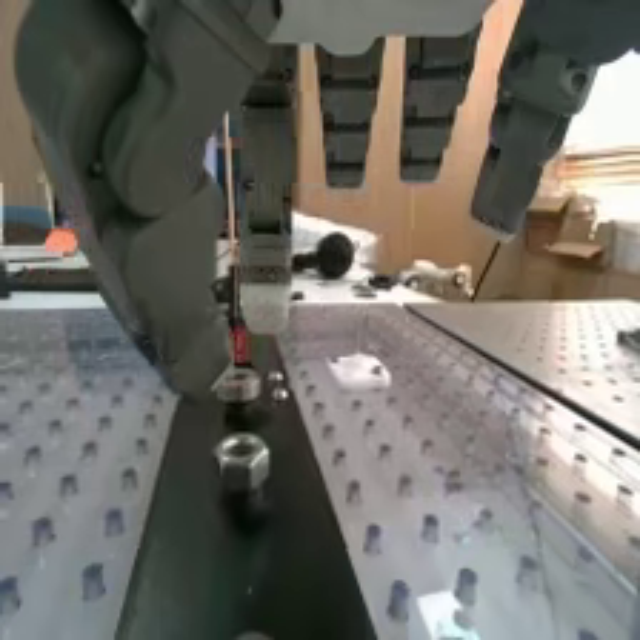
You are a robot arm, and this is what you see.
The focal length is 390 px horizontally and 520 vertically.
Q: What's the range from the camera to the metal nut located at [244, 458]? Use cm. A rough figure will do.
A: Approx. 14 centimeters
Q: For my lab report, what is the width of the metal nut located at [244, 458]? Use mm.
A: Approx. 17 millimeters
